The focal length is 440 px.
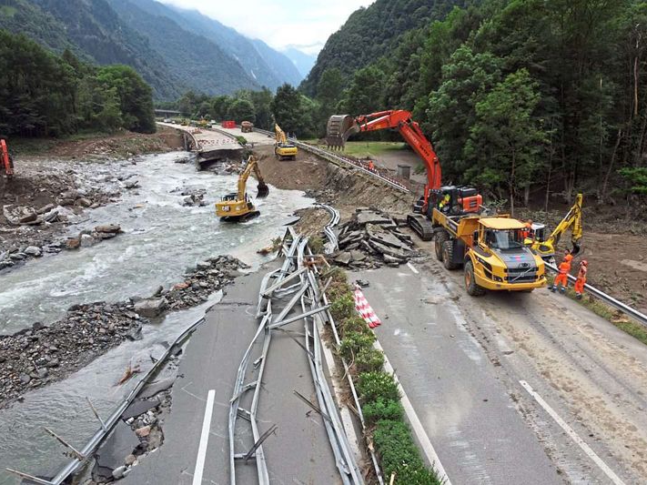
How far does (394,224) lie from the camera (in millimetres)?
21919

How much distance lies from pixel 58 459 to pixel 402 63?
58.4 meters

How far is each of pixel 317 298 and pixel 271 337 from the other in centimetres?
250

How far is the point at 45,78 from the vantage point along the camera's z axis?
55160 mm

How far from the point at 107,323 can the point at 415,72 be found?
147 ft

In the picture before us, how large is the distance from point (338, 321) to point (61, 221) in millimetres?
24217

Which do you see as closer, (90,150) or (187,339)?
(187,339)

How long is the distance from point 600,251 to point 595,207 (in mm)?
8500

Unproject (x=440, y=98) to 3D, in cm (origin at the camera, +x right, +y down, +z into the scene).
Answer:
(733, -897, 2715)

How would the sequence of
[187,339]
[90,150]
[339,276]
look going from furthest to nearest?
[90,150] > [339,276] > [187,339]

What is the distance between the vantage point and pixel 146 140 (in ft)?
224

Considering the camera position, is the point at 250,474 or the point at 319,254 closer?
the point at 250,474

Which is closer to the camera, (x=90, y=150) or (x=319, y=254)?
(x=319, y=254)

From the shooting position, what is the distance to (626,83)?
2637 cm

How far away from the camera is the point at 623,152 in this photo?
27337mm

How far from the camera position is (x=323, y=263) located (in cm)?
1811

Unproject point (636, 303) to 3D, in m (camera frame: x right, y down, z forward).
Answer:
(10.30, 2.01, 14.29)

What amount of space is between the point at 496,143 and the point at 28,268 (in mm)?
25111

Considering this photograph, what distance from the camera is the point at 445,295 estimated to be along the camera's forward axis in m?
15.0

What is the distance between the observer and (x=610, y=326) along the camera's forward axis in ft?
40.9

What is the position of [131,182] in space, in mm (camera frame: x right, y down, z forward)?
(-18275, -5715, 41599)

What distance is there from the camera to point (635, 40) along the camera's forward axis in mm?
24998

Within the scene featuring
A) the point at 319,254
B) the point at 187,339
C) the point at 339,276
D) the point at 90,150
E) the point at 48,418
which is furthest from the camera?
the point at 90,150
